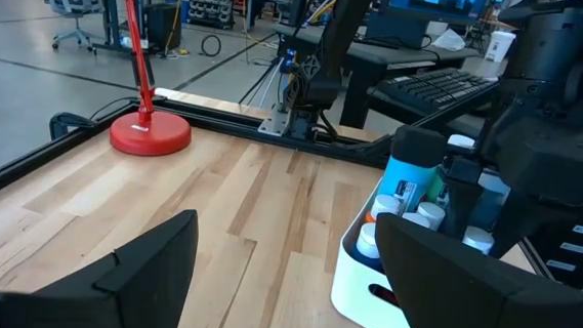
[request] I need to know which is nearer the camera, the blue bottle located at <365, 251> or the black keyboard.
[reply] The blue bottle, I think.
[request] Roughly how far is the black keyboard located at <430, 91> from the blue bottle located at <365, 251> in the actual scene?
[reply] roughly 63.8cm
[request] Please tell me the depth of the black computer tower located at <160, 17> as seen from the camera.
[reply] 413.1cm.
